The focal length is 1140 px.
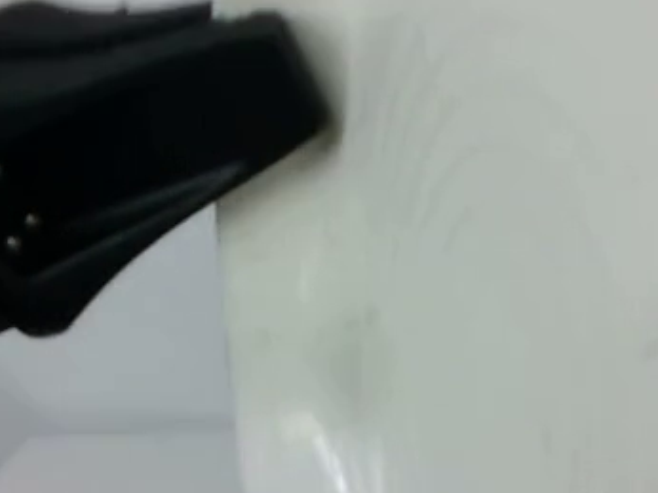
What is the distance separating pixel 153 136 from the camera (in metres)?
0.208

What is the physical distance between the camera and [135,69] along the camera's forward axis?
0.200 meters

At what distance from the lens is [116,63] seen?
0.203 meters

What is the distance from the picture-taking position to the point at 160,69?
201 mm

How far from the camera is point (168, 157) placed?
21.0 cm

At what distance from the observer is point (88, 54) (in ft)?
0.689
